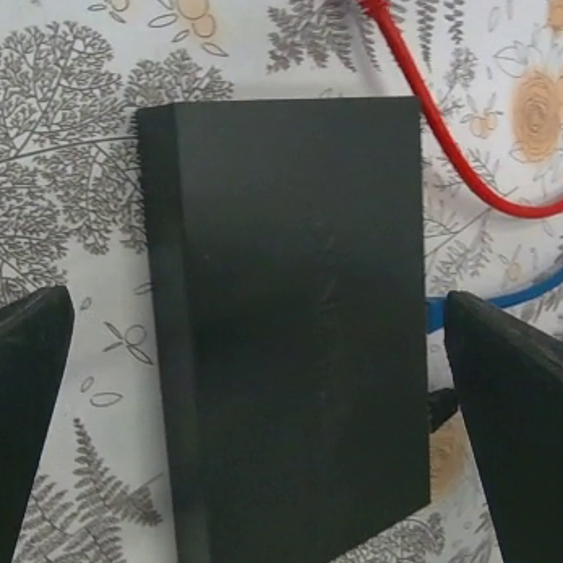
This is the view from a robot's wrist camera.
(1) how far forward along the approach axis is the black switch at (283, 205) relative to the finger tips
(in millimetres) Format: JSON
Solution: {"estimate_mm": 49}
